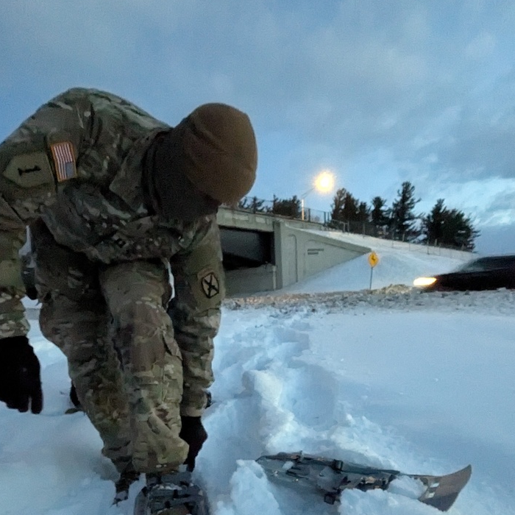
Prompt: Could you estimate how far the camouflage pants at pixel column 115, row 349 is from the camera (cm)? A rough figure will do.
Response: 139 centimetres

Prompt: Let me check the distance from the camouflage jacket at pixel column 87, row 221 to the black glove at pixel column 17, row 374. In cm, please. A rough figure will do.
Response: 45 centimetres

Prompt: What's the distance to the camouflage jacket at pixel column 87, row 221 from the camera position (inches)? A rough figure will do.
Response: 55 inches

